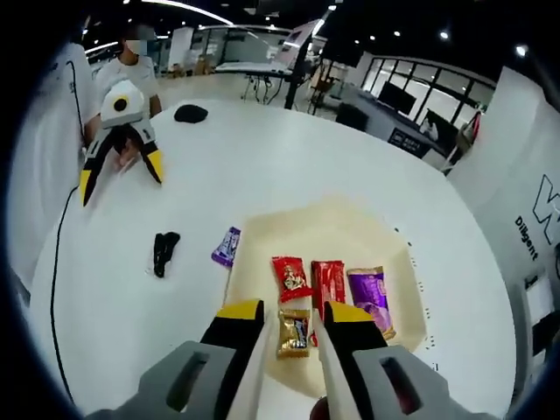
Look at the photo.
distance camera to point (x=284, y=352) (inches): 4.9
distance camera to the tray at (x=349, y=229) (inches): 8.9
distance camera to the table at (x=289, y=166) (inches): 12.3
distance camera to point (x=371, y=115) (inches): 79.8
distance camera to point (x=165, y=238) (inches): 6.4
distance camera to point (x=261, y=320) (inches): 3.2
